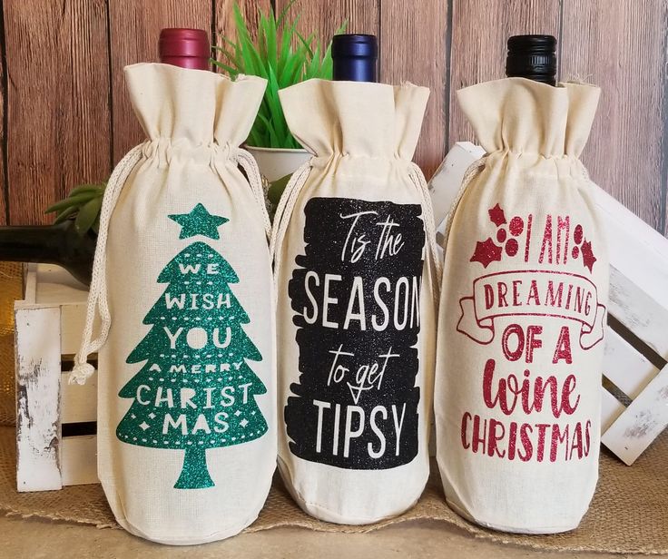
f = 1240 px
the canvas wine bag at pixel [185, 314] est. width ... 10.7 centimeters
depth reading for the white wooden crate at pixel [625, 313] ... 87.1 centimeters
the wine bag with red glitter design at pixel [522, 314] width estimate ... 9.8 centimeters
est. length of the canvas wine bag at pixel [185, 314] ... 27.7 centimeters
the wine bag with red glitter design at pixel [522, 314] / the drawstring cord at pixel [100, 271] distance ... 25.0 centimeters
